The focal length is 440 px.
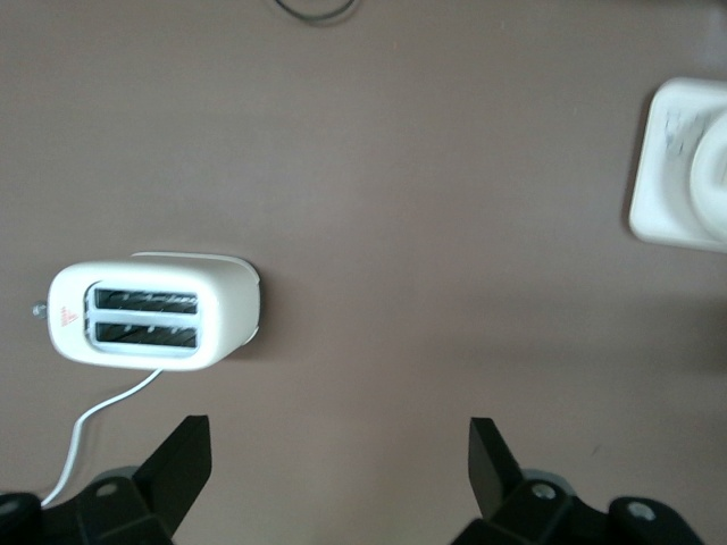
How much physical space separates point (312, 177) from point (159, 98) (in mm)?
260

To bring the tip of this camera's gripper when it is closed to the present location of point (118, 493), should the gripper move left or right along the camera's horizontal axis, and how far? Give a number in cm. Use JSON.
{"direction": "left", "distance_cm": 5.0}

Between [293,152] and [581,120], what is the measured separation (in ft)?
1.38

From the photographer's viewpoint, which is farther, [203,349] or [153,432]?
[153,432]

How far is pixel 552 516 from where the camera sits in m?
0.10

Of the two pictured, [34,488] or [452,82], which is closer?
[452,82]

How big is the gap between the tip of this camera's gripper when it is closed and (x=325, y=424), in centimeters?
56.0

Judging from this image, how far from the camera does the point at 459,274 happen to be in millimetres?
661

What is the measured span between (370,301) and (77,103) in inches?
21.13

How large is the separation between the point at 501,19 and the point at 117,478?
709 mm

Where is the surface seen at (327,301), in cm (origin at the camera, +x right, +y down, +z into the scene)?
(-6.0, 3.7, 67.5)

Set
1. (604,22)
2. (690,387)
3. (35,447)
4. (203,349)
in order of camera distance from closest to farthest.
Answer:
(203,349)
(604,22)
(690,387)
(35,447)

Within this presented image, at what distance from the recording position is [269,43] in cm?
64.0

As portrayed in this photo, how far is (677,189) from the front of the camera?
628 mm

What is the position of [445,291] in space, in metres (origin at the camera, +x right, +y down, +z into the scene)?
(0.119, 0.021, 0.664)

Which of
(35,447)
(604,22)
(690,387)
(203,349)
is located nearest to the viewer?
(203,349)

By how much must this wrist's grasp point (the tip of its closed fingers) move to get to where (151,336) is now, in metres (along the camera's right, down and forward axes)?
(-0.267, 0.014, 0.401)

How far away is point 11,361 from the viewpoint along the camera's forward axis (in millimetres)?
709

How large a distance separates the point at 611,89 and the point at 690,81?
107 millimetres

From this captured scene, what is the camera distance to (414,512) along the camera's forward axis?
0.70 meters

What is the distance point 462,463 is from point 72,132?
793mm

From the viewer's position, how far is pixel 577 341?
66.2cm

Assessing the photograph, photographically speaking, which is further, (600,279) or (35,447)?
(35,447)

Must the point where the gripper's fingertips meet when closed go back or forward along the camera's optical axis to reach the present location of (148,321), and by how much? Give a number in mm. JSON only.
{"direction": "forward", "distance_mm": 386}

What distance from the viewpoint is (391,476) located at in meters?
0.70

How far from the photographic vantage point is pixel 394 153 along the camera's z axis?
2.125 feet

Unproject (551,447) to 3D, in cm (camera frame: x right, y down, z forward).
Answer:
(28.7, 26.6, 68.1)
